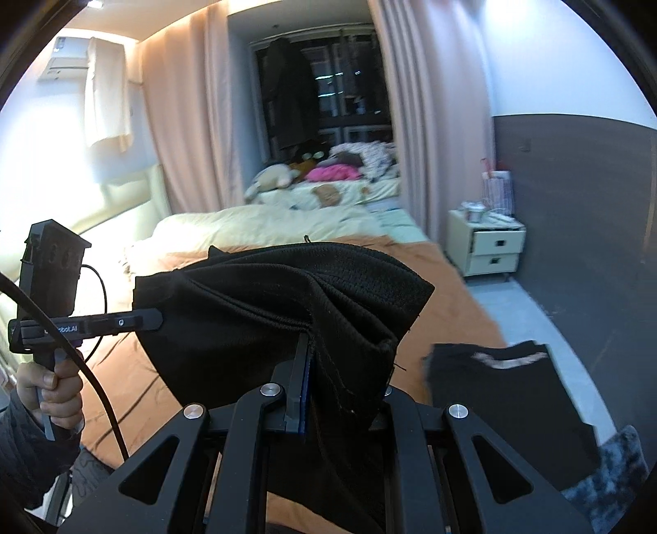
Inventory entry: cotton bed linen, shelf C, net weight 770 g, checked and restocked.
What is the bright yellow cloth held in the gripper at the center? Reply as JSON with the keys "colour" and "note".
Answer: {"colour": "black", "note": "The cloth held in the gripper is black, not bright yellow."}
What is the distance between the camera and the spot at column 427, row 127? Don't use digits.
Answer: one hundred thirty-six centimetres
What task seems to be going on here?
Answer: Handling or folding clothes on a bed
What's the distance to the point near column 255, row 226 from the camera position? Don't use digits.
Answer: one hundred thirty-six centimetres
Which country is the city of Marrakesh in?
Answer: Morocco
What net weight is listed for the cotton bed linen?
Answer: 770 g
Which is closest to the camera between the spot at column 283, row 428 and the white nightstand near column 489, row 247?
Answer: the spot at column 283, row 428
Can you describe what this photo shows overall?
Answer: It shows a bedroom with a bed covered in an orange-brown spread, with pale curtains and a dark window behind it. In front, a black gripper holds up a piece of black fabric, while a hand on the left holds another black gripper device. A small pale nightstand stands by the grey wall on the right, and more dark clothing lies on the bed.
